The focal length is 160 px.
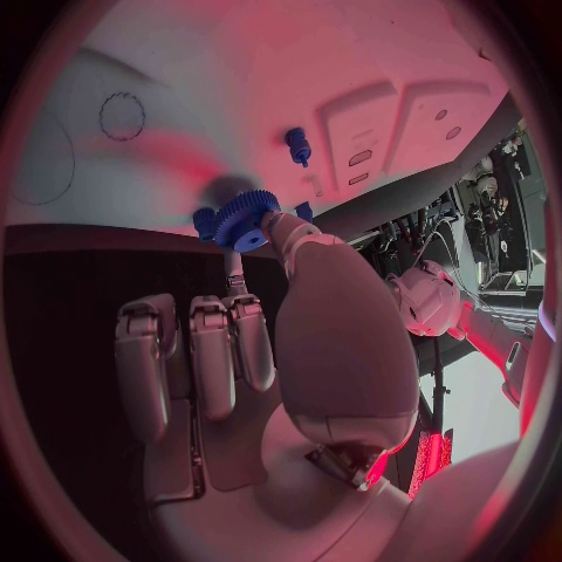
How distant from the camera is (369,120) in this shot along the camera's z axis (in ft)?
0.250

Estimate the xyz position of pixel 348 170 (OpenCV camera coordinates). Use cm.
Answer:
(7.0, -8.8, 13.2)

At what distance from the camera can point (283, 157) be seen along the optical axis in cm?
11.0

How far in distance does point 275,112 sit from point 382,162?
128mm

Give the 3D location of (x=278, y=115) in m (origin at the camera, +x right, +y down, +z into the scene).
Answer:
(0.001, -0.079, 0.074)

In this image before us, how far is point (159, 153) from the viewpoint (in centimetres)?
6.6

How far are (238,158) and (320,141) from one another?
63mm

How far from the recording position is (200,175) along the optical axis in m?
0.097

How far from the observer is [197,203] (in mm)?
123

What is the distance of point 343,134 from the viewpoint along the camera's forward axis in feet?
0.288

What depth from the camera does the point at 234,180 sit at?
118mm

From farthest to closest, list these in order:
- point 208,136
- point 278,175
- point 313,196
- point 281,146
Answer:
point 313,196 > point 278,175 > point 281,146 > point 208,136

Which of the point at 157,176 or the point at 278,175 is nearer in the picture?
the point at 157,176

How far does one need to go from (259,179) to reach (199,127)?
6.9 centimetres

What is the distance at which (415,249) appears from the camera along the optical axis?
556mm

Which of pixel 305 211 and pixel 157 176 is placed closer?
pixel 157 176

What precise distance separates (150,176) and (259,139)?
7.5cm

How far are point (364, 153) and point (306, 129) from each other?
6.3 cm

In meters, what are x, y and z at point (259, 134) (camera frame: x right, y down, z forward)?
(-0.011, -0.075, 0.084)

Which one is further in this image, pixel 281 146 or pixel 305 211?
pixel 305 211

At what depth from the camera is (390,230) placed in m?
1.056

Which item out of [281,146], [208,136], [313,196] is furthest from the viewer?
[313,196]

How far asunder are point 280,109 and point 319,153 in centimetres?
5.5
